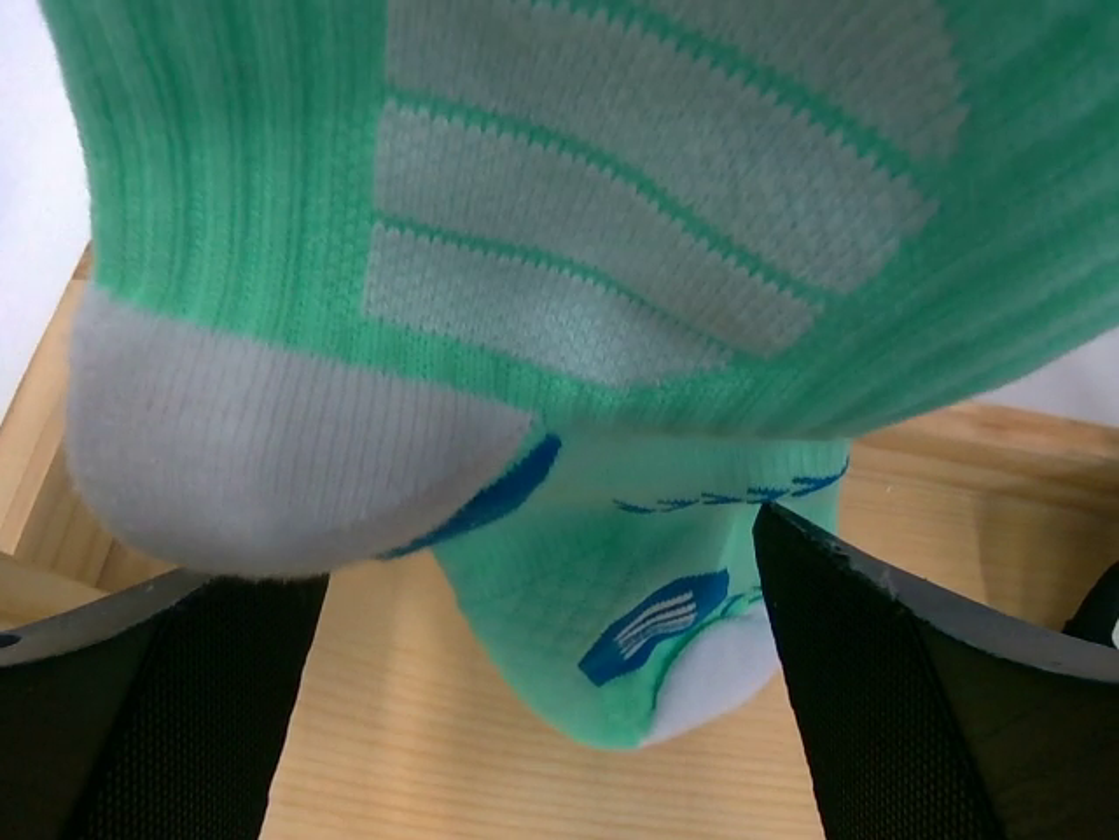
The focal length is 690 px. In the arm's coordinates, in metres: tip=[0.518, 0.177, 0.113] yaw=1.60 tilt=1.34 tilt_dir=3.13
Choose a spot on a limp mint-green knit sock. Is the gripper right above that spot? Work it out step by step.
Limp mint-green knit sock: at (527, 287)
Going straight down, the gripper lands at: (542, 518)
Gap right in the image ≈ -0.016 m
Gap up in the image ≈ -0.006 m (measured parallel to the ground, though from here the point appears above the landing spot)
Image right, in the arm's axes = (cos(yaw), sin(yaw)) = (cos(1.60), sin(1.60)) = (-0.029, 1.000)
Image up, in the arm's axes = (-sin(yaw), cos(yaw)) = (-1.000, -0.029)
Move = gap right × image right + gap up × image up = -0.016 × (-0.029, 1.000) + (-0.006) × (-1.000, -0.029) = (0.006, -0.016) m
Target = tip + move = (0.518, 0.177) + (0.006, -0.016) = (0.524, 0.161) m
Distance to move = √(0.006² + (-0.016)²) = 0.017 m
Lined up (within 0.02 m)? 0.017 < 0.02, so yes
